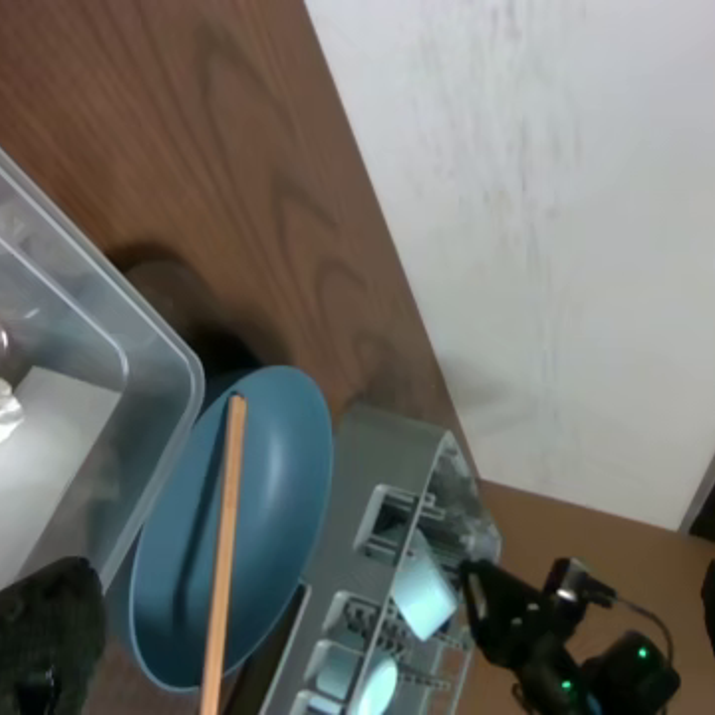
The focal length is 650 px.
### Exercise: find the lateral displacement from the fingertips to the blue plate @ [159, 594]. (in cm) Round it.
15 centimetres to the left.

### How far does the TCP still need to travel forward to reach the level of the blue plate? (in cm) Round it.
~23 centimetres.

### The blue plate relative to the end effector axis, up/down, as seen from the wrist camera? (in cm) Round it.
24 centimetres down.

